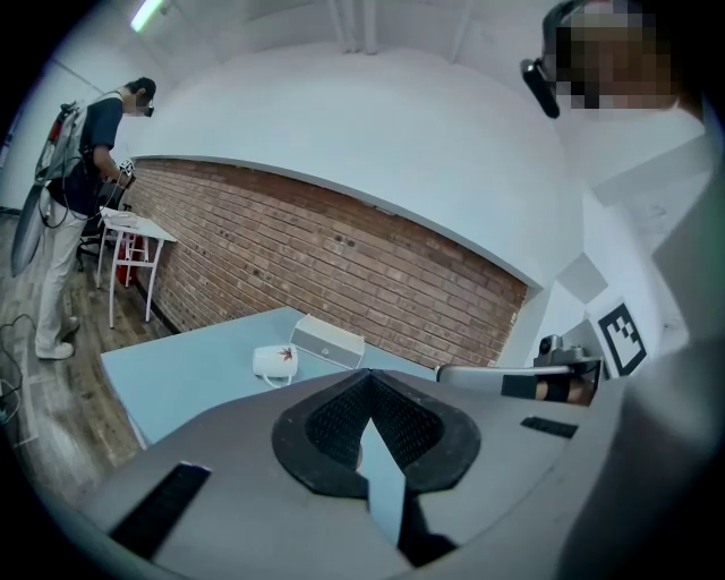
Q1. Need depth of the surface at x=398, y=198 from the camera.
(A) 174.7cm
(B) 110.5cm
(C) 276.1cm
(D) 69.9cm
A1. (D)

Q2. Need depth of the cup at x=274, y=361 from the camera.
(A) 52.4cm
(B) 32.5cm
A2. (B)

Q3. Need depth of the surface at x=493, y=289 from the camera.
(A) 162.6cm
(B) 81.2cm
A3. (B)

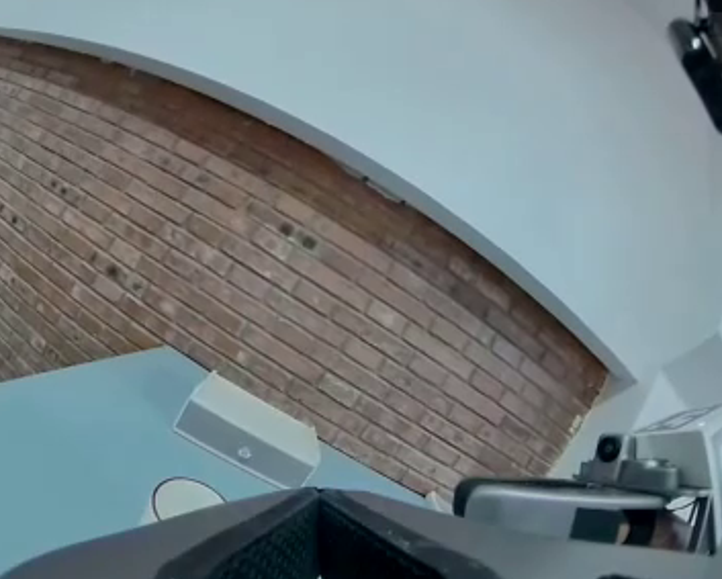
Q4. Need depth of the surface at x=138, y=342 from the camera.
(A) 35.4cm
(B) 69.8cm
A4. (B)

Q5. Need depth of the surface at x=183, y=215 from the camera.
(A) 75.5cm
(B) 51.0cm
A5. (A)

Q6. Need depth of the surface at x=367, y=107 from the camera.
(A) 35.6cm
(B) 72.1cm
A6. (B)

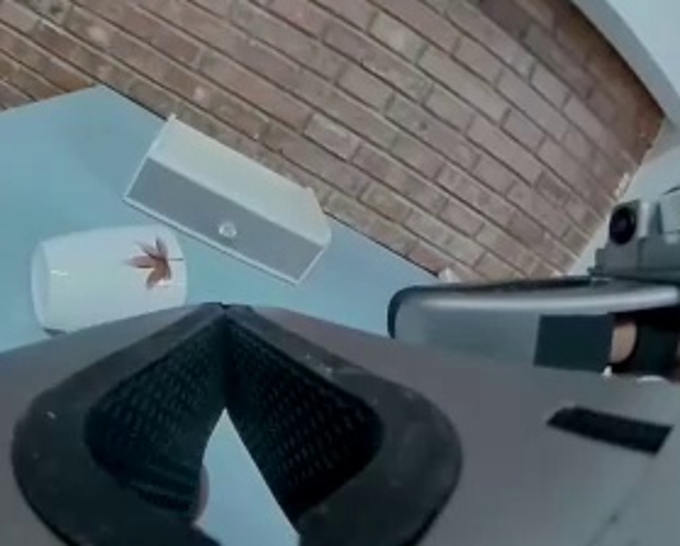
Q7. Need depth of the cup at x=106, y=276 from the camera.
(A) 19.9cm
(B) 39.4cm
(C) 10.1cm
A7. (A)

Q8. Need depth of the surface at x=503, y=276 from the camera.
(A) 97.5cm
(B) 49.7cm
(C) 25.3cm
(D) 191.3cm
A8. (A)

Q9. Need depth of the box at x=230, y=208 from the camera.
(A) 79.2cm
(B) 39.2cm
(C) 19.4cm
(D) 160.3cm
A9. (B)

